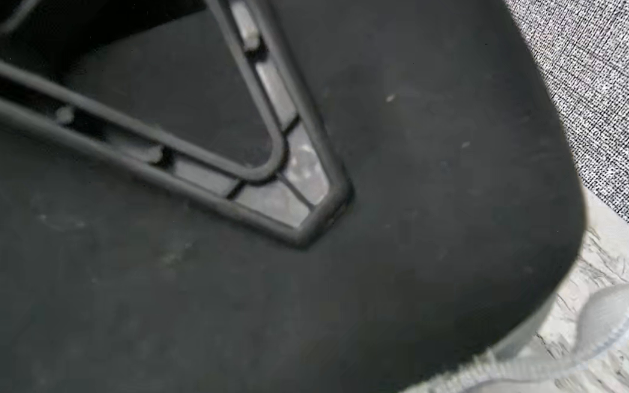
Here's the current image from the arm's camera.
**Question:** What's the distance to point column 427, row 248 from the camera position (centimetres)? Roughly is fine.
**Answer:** Close to 7 centimetres.

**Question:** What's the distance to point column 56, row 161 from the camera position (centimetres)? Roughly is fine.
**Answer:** Close to 8 centimetres.

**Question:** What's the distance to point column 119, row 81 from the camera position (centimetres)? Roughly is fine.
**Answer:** Close to 8 centimetres.

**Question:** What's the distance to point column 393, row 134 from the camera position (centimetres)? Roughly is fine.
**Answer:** Close to 8 centimetres.

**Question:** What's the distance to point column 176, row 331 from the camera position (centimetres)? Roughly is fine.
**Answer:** Close to 7 centimetres.

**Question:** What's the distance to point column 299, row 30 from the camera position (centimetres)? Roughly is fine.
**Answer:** Close to 8 centimetres.

